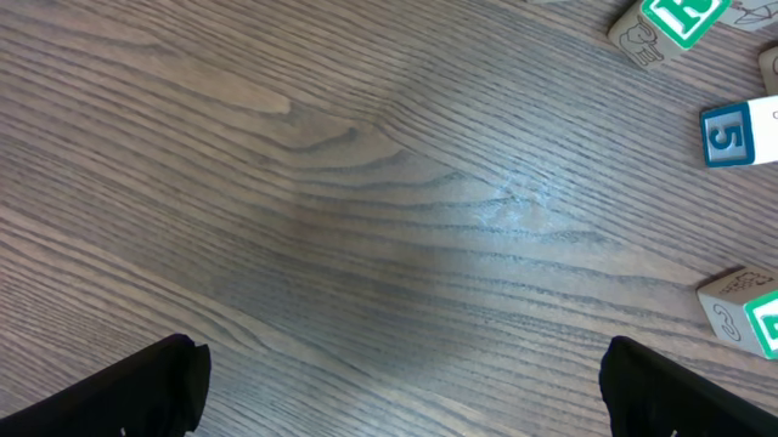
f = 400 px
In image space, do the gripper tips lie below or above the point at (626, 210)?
Below
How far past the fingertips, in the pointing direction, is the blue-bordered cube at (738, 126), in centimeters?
11.6
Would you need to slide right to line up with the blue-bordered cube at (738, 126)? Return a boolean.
True
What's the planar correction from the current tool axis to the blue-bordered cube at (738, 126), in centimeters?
right by 16.6, then up by 3.0
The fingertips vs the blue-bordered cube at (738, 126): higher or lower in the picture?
Lower
